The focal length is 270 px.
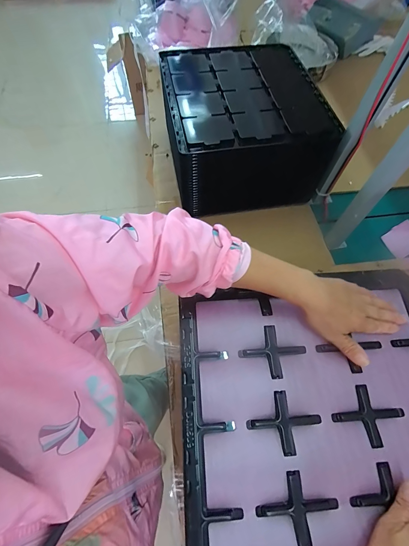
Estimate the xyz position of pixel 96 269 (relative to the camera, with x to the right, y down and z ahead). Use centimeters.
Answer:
(-8.8, -0.3, 22.1)

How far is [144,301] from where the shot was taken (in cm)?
32.8

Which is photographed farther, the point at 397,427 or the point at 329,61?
the point at 329,61

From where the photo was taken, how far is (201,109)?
0.575 meters

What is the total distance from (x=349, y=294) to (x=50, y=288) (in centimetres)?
34.1

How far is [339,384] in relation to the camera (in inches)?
13.42

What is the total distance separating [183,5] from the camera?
114.5 centimetres

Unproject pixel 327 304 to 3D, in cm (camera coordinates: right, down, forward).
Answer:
(15.1, 3.9, 33.1)

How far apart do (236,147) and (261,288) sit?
336 millimetres

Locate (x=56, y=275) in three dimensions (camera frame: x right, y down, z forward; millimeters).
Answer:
(-109, 2, 198)

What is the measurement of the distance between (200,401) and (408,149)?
49.6 cm

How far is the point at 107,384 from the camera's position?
0.811ft

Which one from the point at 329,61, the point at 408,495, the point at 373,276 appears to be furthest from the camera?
the point at 329,61

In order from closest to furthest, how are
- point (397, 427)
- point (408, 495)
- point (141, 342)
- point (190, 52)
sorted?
point (408, 495) < point (397, 427) < point (190, 52) < point (141, 342)

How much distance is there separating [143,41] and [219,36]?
0.294 metres

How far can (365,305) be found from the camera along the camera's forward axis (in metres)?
0.358

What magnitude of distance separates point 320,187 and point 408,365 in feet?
1.523

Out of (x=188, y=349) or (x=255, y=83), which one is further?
(x=255, y=83)

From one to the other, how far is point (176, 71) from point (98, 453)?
0.776 m

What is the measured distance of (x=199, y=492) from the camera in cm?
28.5

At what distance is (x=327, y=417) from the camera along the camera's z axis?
326mm

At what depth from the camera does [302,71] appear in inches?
26.72
